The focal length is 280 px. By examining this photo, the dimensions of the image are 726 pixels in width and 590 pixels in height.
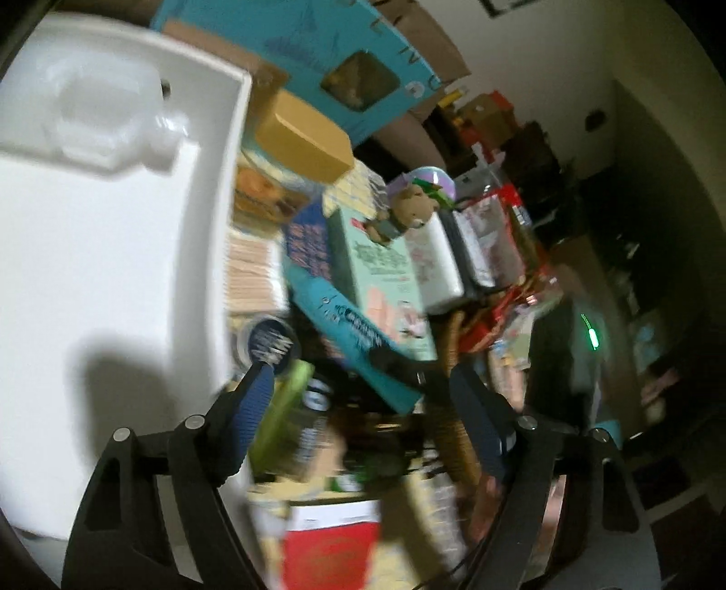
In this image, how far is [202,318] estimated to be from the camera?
12.0 cm

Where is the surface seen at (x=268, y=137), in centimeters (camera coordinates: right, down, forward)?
(-6.9, -11.5, 17.7)

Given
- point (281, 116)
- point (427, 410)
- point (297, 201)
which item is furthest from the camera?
point (427, 410)

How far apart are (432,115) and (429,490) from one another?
173.1cm

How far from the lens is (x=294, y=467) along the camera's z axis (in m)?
0.174

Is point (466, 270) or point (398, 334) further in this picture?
point (466, 270)

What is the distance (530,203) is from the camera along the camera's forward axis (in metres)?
2.466

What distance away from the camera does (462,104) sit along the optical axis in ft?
5.338

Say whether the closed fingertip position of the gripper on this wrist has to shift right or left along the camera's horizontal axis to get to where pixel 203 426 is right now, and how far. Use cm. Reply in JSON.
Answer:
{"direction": "left", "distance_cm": 4.8}

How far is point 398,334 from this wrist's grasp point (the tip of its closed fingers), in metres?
0.196

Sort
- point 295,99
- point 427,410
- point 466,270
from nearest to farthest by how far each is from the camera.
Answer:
point 295,99 → point 427,410 → point 466,270

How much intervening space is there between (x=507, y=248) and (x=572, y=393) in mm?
367

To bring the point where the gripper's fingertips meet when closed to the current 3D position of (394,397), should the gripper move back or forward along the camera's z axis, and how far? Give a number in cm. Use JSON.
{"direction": "forward", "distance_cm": 6.1}

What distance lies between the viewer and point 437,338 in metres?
0.423

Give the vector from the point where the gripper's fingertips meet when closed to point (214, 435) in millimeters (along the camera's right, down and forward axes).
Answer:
(-43, 8, -64)

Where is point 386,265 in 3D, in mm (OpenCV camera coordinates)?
(32, -35, 359)

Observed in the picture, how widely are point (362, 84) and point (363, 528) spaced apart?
1.458 ft

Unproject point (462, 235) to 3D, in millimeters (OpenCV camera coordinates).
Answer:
(165, -93, 432)

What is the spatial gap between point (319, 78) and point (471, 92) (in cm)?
197.4

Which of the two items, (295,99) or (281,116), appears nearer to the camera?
(281,116)

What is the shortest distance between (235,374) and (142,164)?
215 mm

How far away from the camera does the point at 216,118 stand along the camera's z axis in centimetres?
21.7

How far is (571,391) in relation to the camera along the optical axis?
12.4 centimetres

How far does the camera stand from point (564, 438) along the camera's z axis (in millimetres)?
62

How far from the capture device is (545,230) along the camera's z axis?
246.6 cm

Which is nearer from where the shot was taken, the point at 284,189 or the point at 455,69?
the point at 284,189

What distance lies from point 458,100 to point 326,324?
211.3 centimetres
